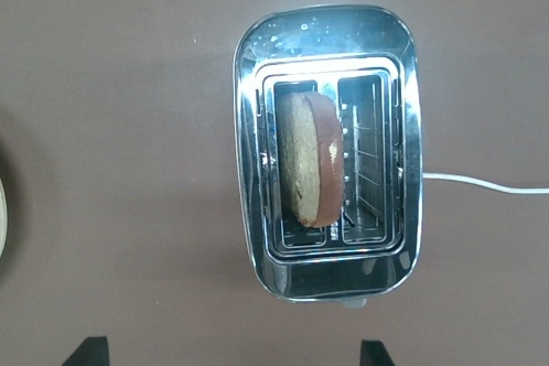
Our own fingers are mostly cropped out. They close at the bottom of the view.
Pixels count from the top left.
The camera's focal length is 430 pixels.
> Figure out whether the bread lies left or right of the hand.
right
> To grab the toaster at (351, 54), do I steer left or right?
right
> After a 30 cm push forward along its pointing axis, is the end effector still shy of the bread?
no
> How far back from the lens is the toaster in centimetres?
about 34 cm
